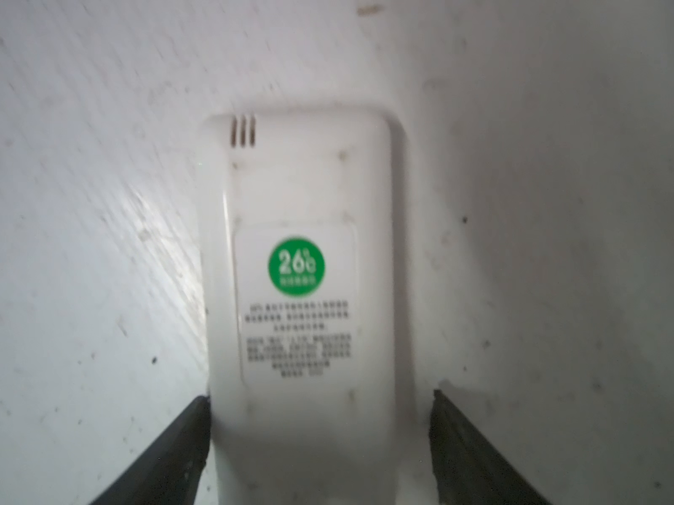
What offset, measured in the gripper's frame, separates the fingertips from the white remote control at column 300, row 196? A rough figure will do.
5 mm to the left, 65 mm up and 11 mm forward in the gripper frame.

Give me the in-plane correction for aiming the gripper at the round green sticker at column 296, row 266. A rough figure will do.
6 mm to the left and 49 mm up.

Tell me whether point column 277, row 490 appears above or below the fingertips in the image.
Point column 277, row 490 appears below the fingertips in the image.

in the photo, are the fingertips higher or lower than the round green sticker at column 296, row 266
In the photo, the fingertips appear lower than the round green sticker at column 296, row 266.

